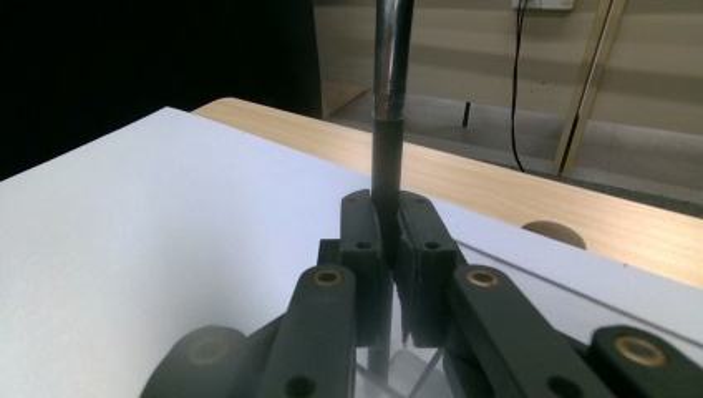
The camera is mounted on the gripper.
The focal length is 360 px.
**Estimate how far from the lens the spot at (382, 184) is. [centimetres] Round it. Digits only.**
10

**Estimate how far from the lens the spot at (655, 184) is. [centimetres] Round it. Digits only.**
127

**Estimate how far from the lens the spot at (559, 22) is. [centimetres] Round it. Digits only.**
108

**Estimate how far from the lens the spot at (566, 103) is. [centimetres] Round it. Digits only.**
120

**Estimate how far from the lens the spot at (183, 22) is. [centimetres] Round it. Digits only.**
86

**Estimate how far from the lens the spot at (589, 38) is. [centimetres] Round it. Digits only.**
106

